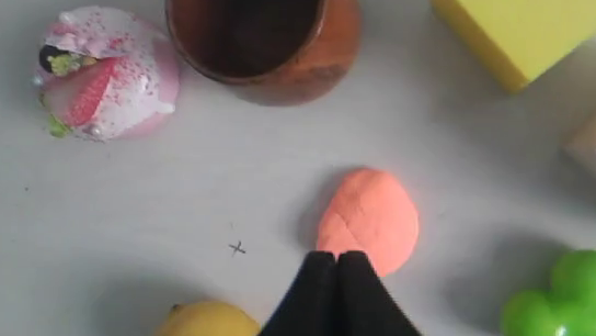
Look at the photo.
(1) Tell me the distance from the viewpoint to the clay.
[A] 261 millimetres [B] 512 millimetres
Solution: A
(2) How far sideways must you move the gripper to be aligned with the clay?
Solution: 18 millimetres to the right.
